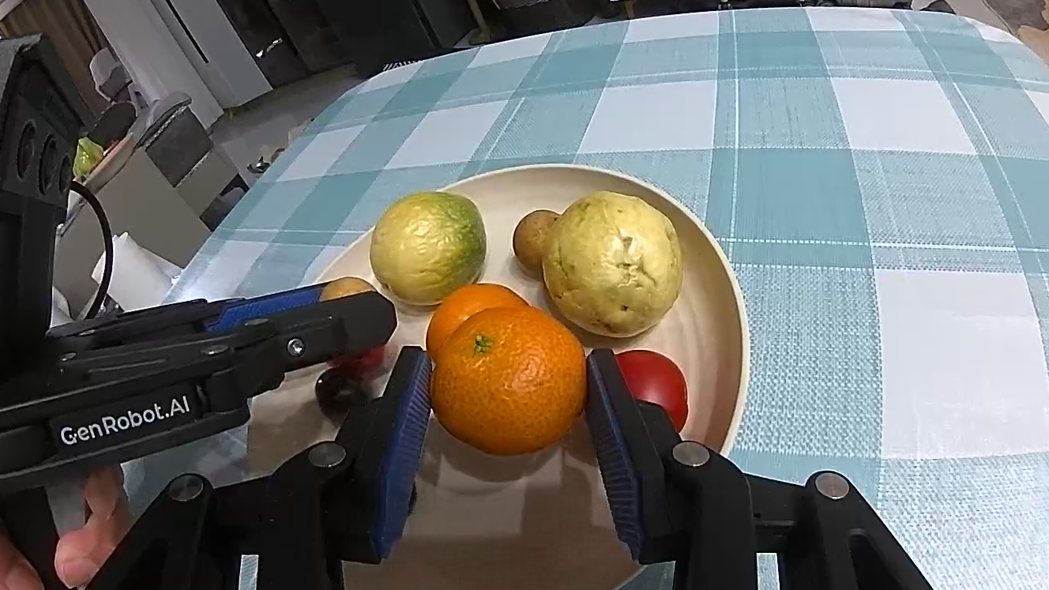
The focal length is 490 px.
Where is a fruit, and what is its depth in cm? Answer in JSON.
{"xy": [507, 382], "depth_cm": 11.4}
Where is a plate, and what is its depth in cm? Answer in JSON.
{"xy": [507, 543], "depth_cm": 15.5}
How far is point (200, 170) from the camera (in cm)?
157.8
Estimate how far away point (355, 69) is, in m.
2.450
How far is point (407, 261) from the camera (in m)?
0.219
